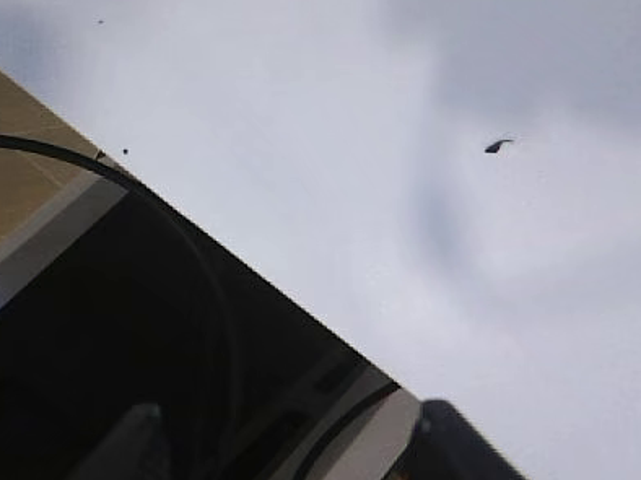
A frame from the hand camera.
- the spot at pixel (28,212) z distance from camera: 49.6 in
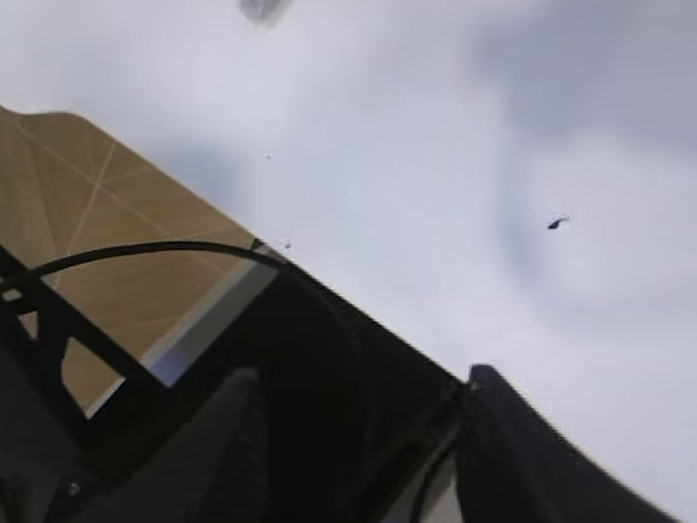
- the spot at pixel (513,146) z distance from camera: 11.8 in
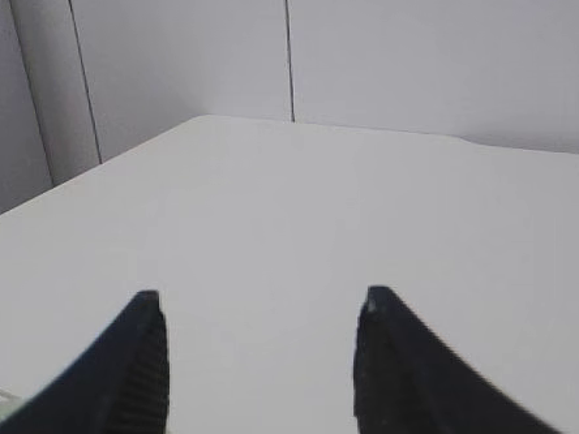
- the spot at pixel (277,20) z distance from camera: 34.2 in
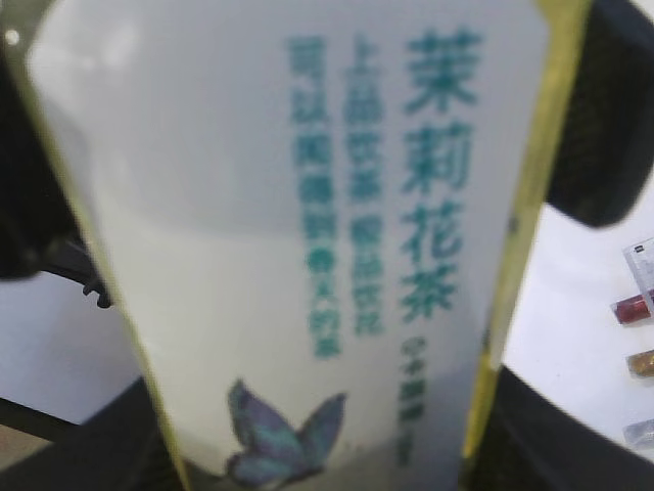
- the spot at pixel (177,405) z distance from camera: 2.5 in
